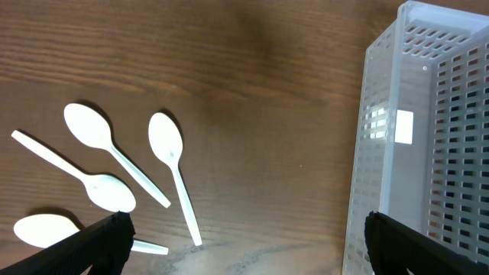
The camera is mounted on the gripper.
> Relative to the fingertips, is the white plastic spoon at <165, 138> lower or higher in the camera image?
Higher
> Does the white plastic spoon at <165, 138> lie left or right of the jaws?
Left
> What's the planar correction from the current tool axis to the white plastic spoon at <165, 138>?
Left 10.0 cm and down 6.4 cm
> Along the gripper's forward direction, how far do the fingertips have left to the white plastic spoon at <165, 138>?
Around 20.6 cm
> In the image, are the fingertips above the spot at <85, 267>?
Yes
